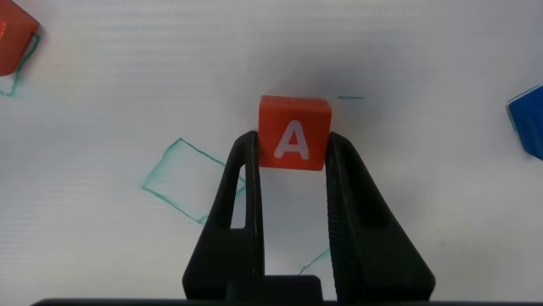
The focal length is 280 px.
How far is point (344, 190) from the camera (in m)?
0.091
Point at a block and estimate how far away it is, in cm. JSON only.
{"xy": [294, 118], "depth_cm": 11.5}
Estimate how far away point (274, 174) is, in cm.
14.2
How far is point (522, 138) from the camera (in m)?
0.127
